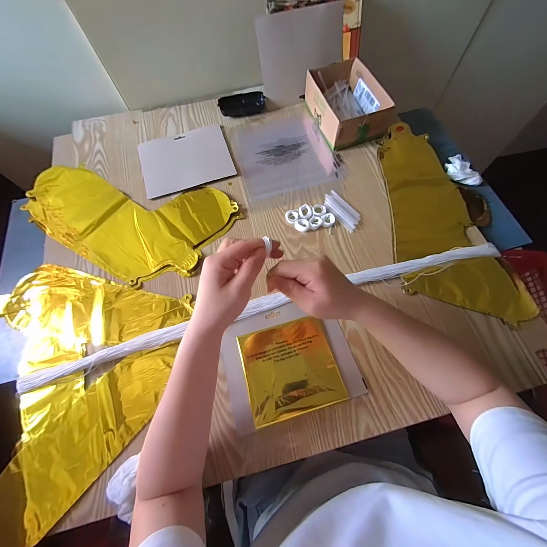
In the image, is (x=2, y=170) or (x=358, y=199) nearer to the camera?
(x=358, y=199)

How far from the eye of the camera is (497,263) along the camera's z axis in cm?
44.9

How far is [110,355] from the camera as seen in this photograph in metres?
0.400

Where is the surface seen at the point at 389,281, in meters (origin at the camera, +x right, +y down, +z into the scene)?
(0.201, 0.013, 0.445)

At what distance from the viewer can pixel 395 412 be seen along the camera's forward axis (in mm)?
366

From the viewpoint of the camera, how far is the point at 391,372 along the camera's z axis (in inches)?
15.29

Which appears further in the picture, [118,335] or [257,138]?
[257,138]

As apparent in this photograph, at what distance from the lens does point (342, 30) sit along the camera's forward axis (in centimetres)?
57.8

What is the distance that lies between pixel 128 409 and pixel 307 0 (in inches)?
33.08

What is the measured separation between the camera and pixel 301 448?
354mm

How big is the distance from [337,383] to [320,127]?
1.786 feet

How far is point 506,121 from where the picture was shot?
122.9 cm

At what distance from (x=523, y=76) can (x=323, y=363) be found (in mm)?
1572

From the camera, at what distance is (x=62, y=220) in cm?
52.6

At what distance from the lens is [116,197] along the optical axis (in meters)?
0.549

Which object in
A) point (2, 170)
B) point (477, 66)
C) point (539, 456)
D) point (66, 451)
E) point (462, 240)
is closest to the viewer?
point (539, 456)

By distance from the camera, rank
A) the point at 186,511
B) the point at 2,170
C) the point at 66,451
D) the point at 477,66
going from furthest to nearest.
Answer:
1. the point at 477,66
2. the point at 2,170
3. the point at 66,451
4. the point at 186,511

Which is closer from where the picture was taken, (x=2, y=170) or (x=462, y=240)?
(x=462, y=240)

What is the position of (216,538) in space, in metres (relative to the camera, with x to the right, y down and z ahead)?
(-0.145, 0.675, 0.653)

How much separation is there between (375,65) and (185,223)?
2.336 feet

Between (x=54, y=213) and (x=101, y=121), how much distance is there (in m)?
0.281

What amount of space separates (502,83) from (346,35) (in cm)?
110.3

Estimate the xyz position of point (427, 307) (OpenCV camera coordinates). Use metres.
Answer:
(0.256, 0.057, 0.426)
